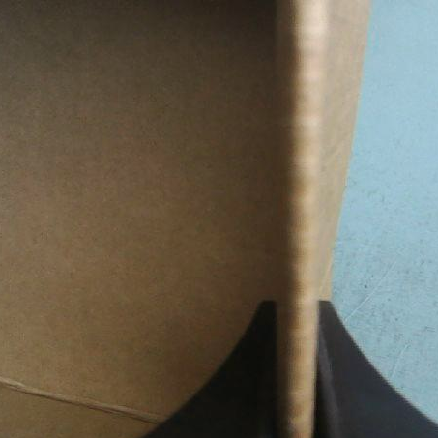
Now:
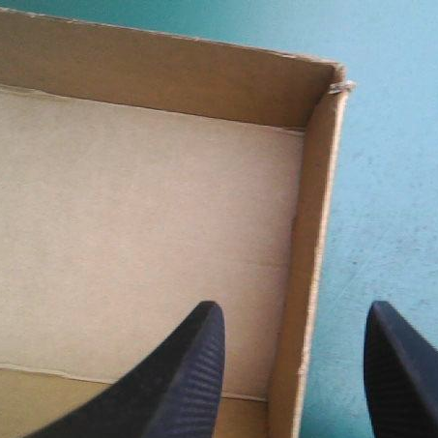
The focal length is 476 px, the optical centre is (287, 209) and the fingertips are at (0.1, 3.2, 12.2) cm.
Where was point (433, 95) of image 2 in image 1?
out of view
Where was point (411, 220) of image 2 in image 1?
[418, 254]
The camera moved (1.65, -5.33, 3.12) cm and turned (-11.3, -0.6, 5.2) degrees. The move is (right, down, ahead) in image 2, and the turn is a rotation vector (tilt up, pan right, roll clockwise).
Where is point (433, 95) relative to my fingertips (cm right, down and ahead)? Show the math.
Same point in image 1: out of view, so can't triangulate
Depth ≈ 33.4 cm
Right of the camera = (x − centre x) × depth ÷ focal length = (433 − 287) × 33.4 ÷ 476 = 10.2 cm
Down from the camera = (y − centre y) × depth ÷ focal length = (95 − 209) × 33.4 ÷ 476 = -8.0 cm
From the fingertips = (right, down, depth) − fingertips = (10.2, -8.0, 33.4) − (0.1, 3.2, 12.2) = (10.1, -11.2, 21.2) cm
Is that point where the fingertips would close? no
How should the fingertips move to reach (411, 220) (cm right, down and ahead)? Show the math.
Same point in image 1: (418, 254)
Lens distortion: small
Corrected for the turn = (418, 254) rotated by (11.3, 0.6, -5.2) degrees = (423, 148)
Shift in y = 148 − 220 = -72 px
Pixels from centre = 148 − 209 = -61 px
Depth = (focal length × move down − pixels from centre × move ahead) ÷ shift = (476 × (-5.33) − (-61) × 3.12) ÷ (-72) = (-2537.08 − (-190.32)) ÷ (-72) = -2346.76 ÷ (-72) = 32.6 cm
Right of the camera = (x − centre x) × depth ÷ focal length = (411 − 287) × 32.6 ÷ 476 = 8.5 cm
Down from the camera = (y − centre y) × depth ÷ focal length = (220 − 209) × 32.6 ÷ 476 = 0.8 cm
From the fingertips = (right, down, depth) − fingertips = (8.5, 0.8, 32.6) − (0.1, 3.2, 12.2) = (8.4, -2.4, 20.4) cm
Is that point where the fingertips would close? no
